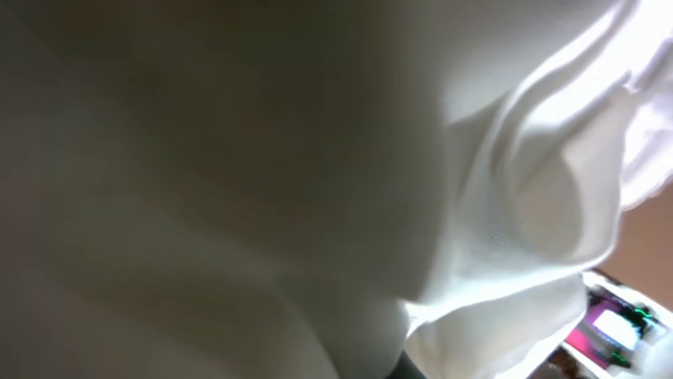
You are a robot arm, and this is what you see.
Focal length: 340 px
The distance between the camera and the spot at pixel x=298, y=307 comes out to 7.0cm.
